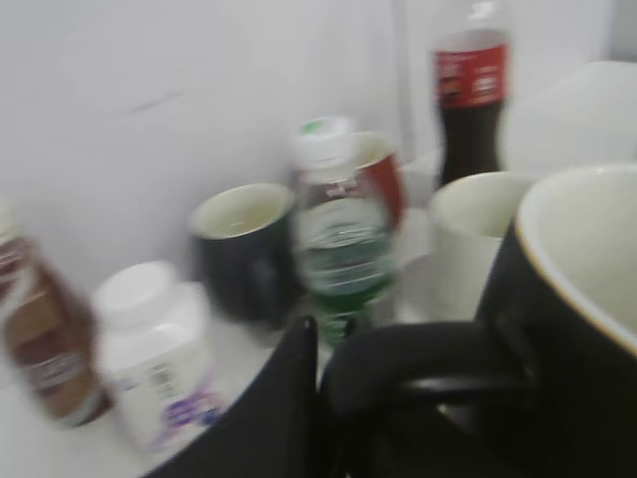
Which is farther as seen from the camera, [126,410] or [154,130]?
[154,130]

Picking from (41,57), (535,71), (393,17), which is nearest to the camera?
(41,57)

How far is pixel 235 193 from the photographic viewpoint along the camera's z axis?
16.57 inches

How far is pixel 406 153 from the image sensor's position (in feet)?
1.904

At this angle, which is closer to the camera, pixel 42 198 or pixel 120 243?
pixel 42 198

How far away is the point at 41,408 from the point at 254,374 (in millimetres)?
161

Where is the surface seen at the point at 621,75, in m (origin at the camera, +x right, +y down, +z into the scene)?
(0.412, -0.201, 0.673)

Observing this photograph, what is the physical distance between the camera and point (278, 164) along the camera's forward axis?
1.571ft

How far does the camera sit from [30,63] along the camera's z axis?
1.093ft

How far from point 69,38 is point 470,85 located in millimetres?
297

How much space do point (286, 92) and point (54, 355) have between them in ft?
0.934

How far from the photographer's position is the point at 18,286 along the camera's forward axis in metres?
0.298

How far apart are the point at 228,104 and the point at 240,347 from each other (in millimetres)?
205

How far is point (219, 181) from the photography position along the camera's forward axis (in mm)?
448

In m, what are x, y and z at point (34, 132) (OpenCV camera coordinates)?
(-0.201, -0.063, 0.349)

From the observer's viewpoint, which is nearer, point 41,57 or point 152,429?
point 152,429

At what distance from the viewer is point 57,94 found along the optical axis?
0.349 meters

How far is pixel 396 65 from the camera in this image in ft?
1.706

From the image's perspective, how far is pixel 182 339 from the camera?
261mm

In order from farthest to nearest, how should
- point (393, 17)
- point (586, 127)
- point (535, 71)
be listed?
1. point (535, 71)
2. point (586, 127)
3. point (393, 17)

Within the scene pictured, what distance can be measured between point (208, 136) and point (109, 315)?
21.2cm

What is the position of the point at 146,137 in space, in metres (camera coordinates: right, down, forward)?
(-0.138, -0.068, 0.396)

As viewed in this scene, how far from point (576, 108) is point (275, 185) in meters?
0.426
